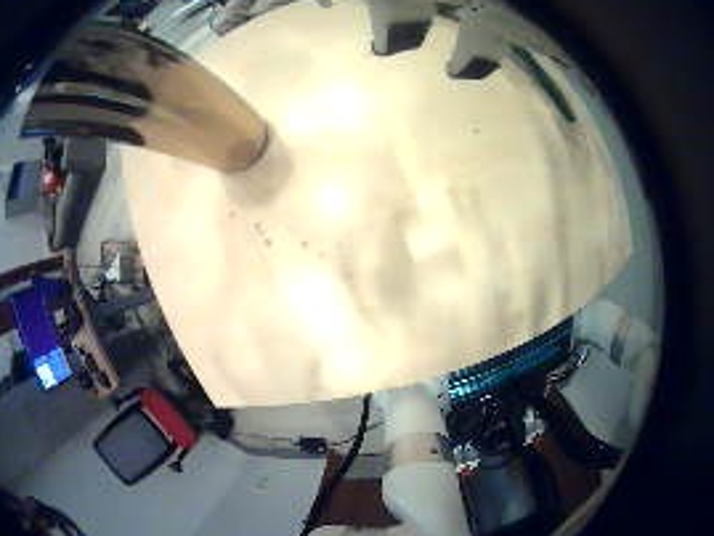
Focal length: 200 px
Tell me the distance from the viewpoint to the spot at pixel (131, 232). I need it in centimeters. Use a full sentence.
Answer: Measured from the camera, the spot at pixel (131, 232) is 98.2 centimeters away.
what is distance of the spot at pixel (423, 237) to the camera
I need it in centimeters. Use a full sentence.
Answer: Seen from the camera, the spot at pixel (423, 237) lies at a depth of 25.6 centimeters.
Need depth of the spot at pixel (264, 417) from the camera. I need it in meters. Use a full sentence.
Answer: The camera is separated from the spot at pixel (264, 417) by 1.153 meters.
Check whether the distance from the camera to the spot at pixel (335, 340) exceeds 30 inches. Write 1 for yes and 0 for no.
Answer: 0
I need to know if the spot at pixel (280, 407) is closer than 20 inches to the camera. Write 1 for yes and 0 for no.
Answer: 0
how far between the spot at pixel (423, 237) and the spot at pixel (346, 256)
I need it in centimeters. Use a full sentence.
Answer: The distance from the spot at pixel (423, 237) to the spot at pixel (346, 256) is 10.0 centimeters.
